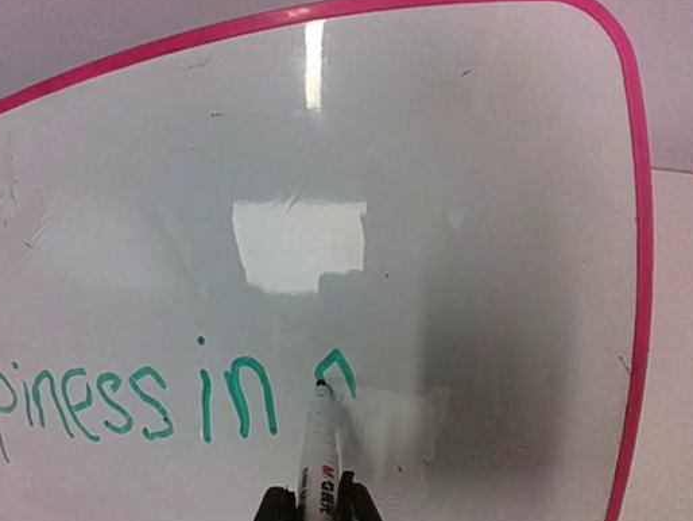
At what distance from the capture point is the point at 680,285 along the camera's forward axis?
32.2 cm

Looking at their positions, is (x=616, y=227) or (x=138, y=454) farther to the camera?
(x=138, y=454)

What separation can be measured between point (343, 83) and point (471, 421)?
11.4cm

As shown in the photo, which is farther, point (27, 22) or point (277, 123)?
point (27, 22)

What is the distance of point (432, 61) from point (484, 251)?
2.29 inches

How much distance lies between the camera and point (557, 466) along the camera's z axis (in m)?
0.143

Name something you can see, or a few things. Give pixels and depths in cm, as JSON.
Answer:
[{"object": "white marker", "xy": [321, 467], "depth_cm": 9.2}, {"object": "small arched green stroke", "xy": [347, 371], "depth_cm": 14.6}]

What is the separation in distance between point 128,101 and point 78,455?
0.149 metres

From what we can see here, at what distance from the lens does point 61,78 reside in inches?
5.48

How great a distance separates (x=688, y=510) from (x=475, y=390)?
214 mm

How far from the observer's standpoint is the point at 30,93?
0.141 meters

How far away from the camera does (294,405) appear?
5.94 inches

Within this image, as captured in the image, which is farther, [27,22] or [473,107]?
[27,22]

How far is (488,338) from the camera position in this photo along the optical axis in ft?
0.457

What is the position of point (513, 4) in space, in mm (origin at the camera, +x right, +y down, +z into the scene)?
(51, -76, 119)

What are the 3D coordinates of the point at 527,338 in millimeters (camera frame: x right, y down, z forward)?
(57, 24, 138)

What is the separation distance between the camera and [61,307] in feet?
0.510

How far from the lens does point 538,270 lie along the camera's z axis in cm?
13.4
